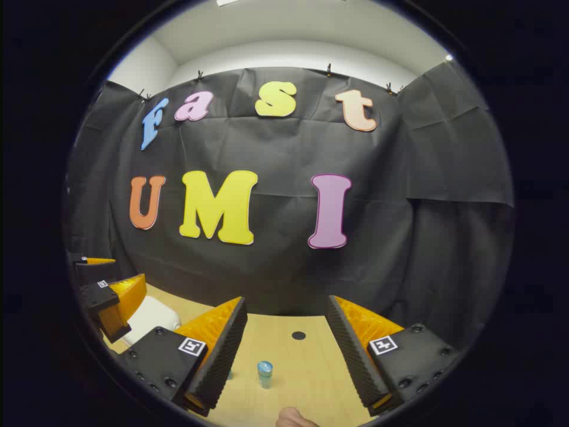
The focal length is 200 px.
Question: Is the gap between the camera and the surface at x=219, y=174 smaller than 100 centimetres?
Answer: Yes

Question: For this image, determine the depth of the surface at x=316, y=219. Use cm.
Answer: 75

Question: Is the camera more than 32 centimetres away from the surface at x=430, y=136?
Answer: Yes

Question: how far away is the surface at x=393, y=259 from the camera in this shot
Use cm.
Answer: 76

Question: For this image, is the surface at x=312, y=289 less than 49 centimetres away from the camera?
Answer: No

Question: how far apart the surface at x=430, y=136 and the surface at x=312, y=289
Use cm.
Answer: 98

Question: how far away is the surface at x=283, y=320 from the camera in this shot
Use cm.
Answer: 73

